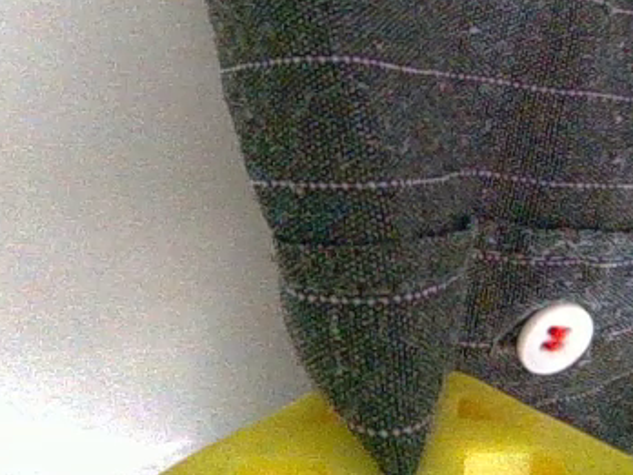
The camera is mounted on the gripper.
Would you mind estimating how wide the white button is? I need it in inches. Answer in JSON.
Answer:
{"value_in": 0.5}
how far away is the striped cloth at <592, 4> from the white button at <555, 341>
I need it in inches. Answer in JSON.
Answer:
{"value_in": 2.1}
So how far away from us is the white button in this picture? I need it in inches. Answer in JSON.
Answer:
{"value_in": 4.6}
